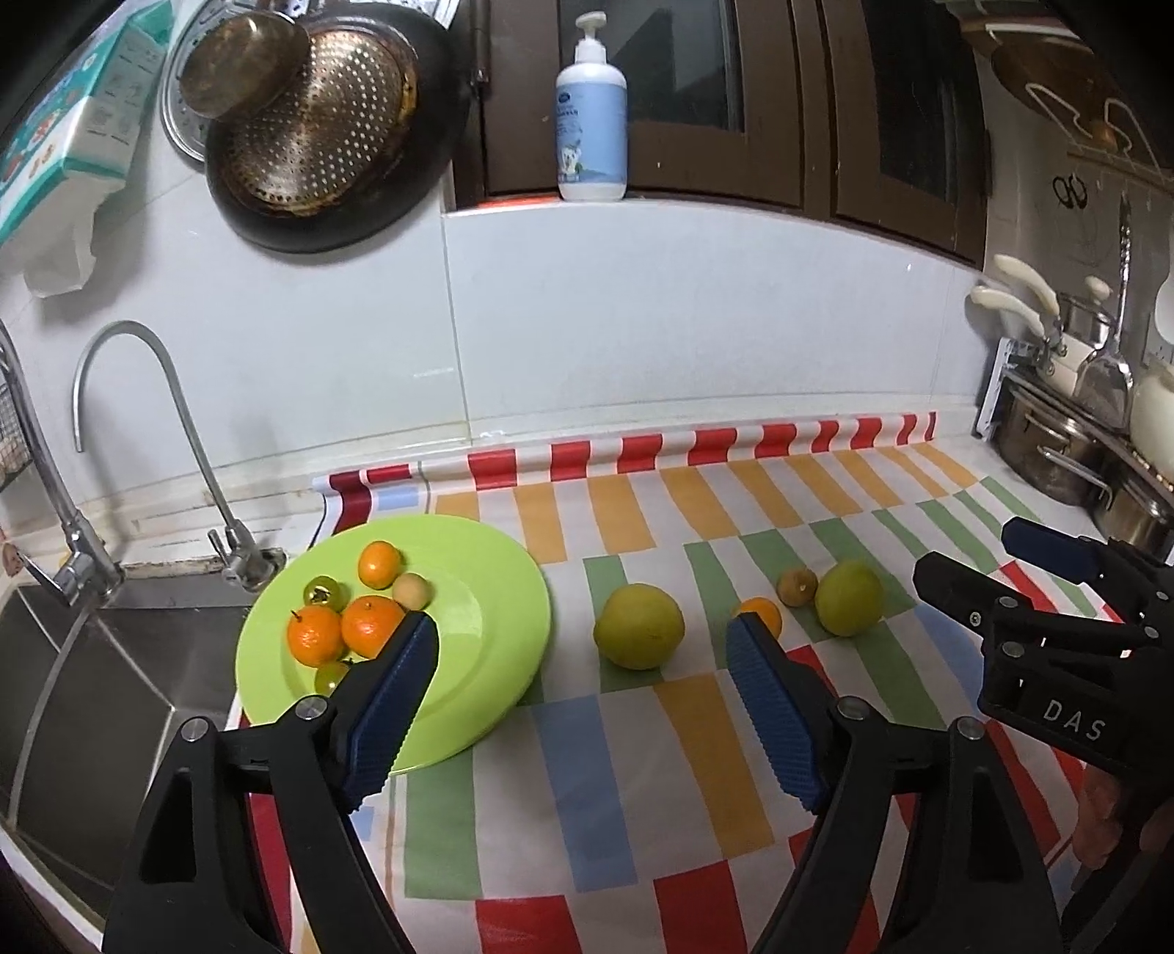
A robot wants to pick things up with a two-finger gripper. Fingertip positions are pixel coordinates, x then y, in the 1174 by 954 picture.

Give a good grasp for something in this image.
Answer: [[784, 614], [895, 606]]

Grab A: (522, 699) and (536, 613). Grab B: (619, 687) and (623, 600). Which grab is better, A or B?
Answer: B

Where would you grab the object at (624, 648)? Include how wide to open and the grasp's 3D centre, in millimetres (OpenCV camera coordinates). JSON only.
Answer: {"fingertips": [[566, 652], [707, 641]], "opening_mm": 83, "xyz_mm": [32, 85, 248]}

